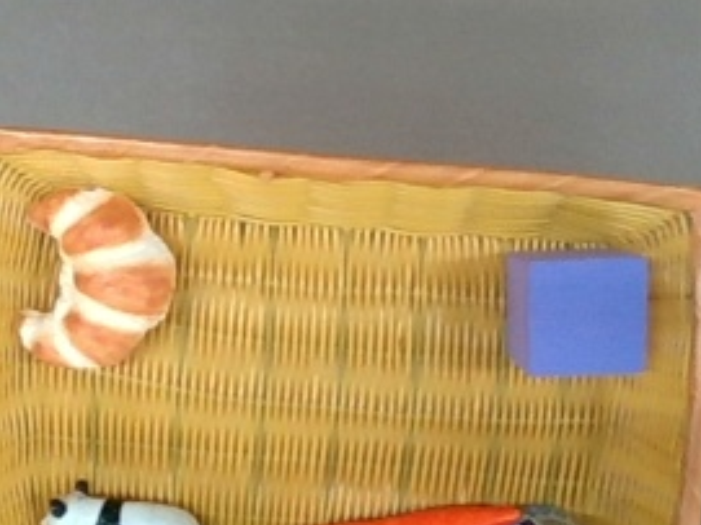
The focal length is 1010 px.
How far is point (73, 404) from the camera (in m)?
0.59
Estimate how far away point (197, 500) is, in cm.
59.2
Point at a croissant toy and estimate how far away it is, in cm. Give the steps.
Pixel: (117, 272)
Opposite edges: (93, 369), (106, 189)
Apparent span = sqrt((106 - 93)^2 + (369 - 189)^2) = 180 px
Actual span ≈ 9.8 cm
Depth = focal length * actual span / apparent span = 1010 * 9.8 / 180 = 55.0 cm
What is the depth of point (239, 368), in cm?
58.3
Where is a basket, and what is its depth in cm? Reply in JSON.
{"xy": [324, 376], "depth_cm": 58.3}
